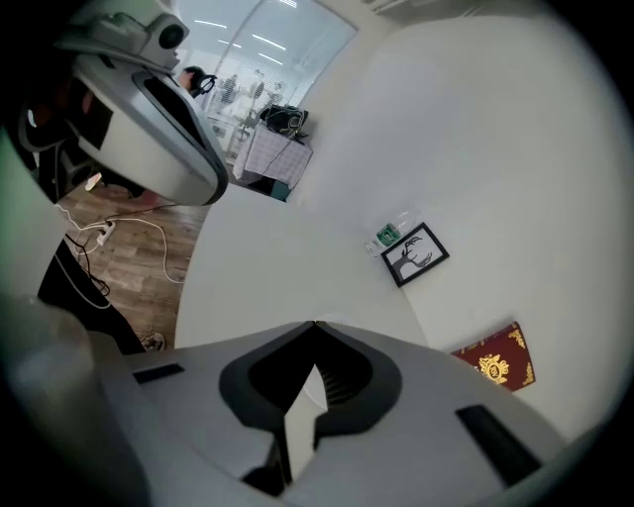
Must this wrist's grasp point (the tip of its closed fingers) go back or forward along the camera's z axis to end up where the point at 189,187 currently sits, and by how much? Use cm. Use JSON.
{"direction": "back", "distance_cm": 5.5}

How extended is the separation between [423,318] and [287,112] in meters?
1.79

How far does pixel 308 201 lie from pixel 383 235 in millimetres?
942

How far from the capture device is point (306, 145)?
1436 mm

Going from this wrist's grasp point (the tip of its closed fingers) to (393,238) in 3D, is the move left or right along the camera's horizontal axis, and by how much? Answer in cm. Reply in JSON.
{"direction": "right", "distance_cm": 24.8}

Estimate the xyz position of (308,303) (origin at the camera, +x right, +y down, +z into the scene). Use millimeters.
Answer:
(-16, 94, 251)

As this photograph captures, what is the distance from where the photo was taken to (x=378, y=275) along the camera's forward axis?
45.8 centimetres

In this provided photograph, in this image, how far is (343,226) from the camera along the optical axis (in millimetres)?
543

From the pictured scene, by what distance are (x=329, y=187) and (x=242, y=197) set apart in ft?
2.71

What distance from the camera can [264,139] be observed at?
1181 mm

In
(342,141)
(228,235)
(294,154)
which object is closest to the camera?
(228,235)

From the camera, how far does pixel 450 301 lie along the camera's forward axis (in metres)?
0.35

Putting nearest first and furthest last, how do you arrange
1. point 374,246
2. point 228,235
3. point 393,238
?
point 228,235
point 393,238
point 374,246

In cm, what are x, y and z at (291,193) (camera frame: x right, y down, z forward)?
(-31.0, -66.1, 168.9)

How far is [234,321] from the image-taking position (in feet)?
0.55

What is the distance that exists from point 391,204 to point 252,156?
1.38 metres

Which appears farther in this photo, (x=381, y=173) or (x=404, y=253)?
(x=381, y=173)

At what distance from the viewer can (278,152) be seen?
4.303 feet

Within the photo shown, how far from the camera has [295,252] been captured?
0.32 m

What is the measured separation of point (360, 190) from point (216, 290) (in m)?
0.80

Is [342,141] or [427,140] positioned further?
[342,141]

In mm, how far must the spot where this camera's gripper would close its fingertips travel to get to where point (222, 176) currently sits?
107

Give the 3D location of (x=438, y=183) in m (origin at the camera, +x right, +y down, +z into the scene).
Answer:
(0.440, -0.241, 0.435)

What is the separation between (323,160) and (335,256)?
1130mm

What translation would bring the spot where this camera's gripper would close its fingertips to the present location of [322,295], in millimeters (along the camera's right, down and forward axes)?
(15, 35, 173)

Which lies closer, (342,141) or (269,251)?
(269,251)

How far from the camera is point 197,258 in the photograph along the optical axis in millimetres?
185
